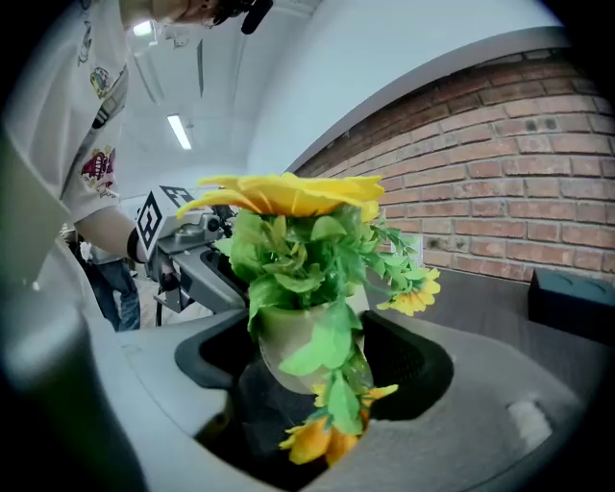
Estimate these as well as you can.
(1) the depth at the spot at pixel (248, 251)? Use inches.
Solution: 3.2 inches
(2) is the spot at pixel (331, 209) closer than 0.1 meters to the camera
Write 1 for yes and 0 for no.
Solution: 1
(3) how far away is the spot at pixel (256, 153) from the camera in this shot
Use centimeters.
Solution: 216.9 centimeters
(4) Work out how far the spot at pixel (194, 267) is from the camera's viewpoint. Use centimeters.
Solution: 12.2 centimeters
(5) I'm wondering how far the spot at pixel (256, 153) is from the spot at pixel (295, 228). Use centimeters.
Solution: 271.4 centimeters
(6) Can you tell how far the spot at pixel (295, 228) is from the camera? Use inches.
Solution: 3.0 inches
